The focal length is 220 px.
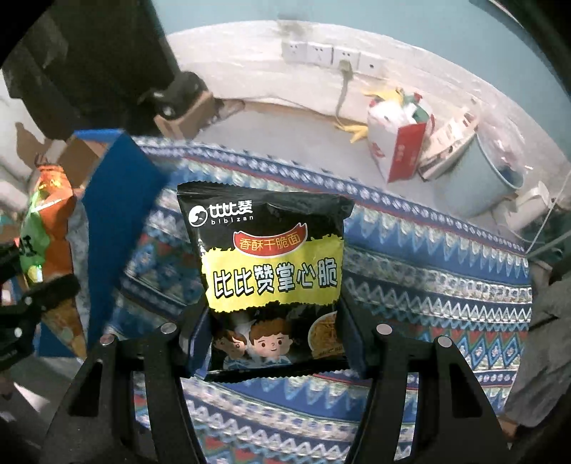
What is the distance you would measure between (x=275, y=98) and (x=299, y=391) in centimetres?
92.8

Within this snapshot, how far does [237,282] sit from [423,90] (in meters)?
0.784

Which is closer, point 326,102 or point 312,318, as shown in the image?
point 312,318

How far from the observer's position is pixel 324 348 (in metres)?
0.090

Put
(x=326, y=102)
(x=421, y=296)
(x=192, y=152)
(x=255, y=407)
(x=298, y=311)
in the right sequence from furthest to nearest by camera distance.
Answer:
(x=326, y=102) → (x=192, y=152) → (x=421, y=296) → (x=255, y=407) → (x=298, y=311)

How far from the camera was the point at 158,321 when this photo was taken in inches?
8.77

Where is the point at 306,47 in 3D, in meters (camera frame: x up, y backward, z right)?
(0.593, -0.523, 0.097)

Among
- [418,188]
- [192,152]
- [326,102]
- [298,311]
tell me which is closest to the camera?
[298,311]

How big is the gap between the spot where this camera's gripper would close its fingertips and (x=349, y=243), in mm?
145

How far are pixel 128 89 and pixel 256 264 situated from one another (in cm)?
91.5

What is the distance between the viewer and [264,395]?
7.72 inches

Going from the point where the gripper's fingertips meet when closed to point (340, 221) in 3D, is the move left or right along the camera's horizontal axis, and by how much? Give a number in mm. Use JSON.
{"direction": "right", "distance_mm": 27}

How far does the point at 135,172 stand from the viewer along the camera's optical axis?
0.231m

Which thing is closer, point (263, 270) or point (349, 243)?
point (263, 270)

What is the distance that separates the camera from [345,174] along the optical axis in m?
0.709

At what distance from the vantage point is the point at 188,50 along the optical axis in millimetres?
624

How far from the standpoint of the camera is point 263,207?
94 millimetres

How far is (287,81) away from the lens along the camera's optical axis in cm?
68.6

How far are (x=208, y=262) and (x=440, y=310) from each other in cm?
27.7

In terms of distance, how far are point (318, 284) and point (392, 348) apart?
0.136 ft

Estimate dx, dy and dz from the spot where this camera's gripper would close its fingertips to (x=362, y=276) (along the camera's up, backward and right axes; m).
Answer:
(-0.016, -0.106, 0.098)

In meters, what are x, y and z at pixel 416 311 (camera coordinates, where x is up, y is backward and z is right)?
(-0.098, -0.214, 0.170)

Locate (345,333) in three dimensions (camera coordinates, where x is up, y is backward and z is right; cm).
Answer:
(-4.4, -8.4, 2.9)

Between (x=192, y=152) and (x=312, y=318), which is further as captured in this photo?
(x=192, y=152)

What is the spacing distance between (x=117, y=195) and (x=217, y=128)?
74.6cm

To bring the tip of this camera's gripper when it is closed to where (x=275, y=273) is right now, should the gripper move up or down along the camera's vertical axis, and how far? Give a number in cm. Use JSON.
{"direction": "up", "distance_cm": 1.9}

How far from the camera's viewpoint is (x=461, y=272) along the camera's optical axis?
0.687 ft
